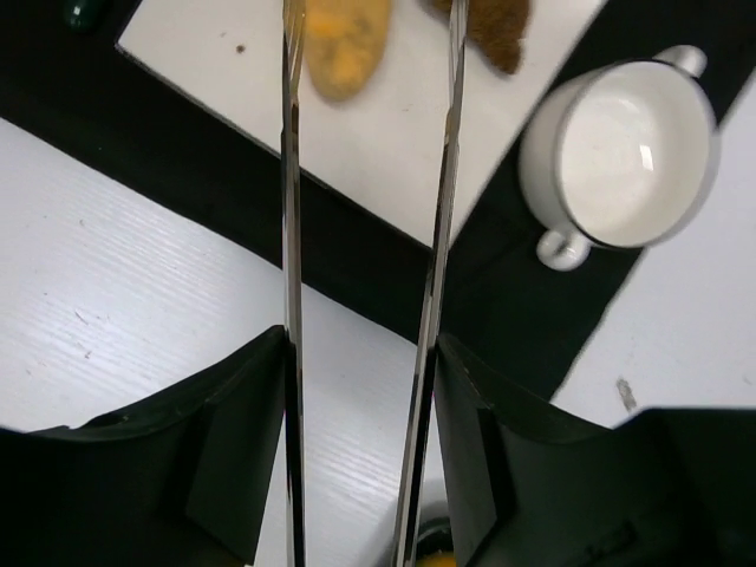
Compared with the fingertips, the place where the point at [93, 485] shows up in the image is lower.
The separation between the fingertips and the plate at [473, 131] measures 183 millimetres.
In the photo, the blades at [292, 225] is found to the left of the gripper.
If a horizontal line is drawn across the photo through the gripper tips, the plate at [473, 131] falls above it.
